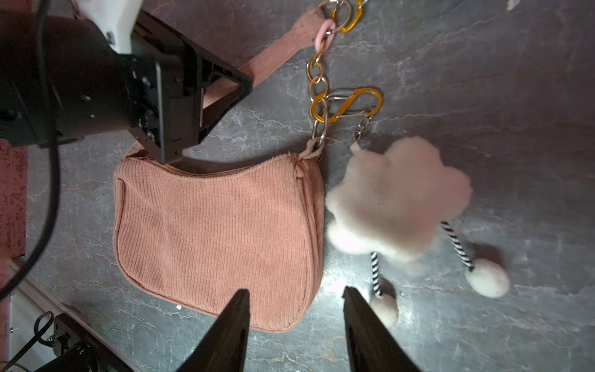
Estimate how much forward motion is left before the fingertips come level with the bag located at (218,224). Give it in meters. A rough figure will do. roughly 0.10 meters
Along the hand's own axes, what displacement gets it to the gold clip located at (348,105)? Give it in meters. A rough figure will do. right by 0.04 meters / up by 0.06 meters / forward by 0.12 meters
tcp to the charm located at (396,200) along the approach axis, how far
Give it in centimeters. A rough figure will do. roughly 5 centimeters
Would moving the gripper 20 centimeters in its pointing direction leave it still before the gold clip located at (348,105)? no
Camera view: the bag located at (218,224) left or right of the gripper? left
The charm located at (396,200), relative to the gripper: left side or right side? right
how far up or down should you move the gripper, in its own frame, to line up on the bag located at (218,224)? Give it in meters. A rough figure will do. down by 0.04 meters
